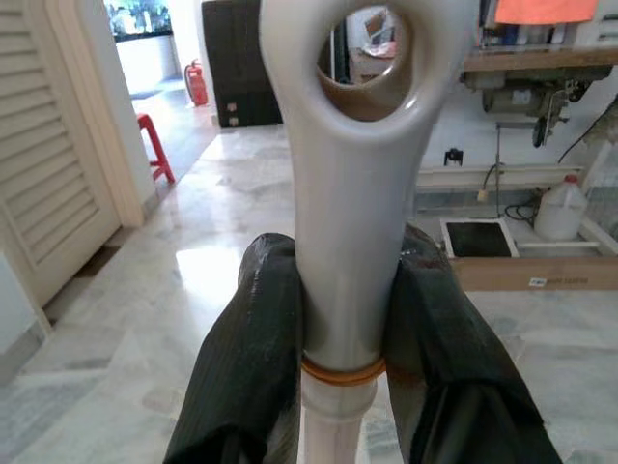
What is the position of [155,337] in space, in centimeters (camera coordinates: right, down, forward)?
(-43.5, 30.5, 109.2)

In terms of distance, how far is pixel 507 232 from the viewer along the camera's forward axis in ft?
4.26

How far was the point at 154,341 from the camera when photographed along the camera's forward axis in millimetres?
1081

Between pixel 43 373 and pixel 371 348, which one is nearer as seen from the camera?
pixel 371 348

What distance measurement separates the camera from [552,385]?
0.90 meters

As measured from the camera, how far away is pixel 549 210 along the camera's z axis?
1.34m

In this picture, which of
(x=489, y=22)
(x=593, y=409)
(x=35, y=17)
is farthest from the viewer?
(x=35, y=17)

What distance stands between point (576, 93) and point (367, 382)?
4.811 feet

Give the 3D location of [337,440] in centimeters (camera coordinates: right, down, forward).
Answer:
(0.7, 6.2, 11.4)

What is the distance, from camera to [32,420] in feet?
2.95

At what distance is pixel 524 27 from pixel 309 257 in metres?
1.33

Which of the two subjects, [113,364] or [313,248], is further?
[113,364]

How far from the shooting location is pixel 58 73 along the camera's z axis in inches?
53.11

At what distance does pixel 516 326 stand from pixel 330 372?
3.715 ft

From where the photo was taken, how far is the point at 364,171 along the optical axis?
62 mm

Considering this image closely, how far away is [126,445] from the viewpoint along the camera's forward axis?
2.740 ft

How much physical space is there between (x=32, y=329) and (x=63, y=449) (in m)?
0.38

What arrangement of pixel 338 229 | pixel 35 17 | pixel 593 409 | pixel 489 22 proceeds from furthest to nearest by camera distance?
1. pixel 35 17
2. pixel 489 22
3. pixel 593 409
4. pixel 338 229

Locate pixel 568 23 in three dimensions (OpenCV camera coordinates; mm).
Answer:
(682, -543, 1049)

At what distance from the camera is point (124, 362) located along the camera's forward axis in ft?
3.34

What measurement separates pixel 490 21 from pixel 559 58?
19.8 centimetres

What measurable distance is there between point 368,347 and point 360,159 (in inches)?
1.78

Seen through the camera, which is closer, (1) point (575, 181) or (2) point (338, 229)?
(2) point (338, 229)
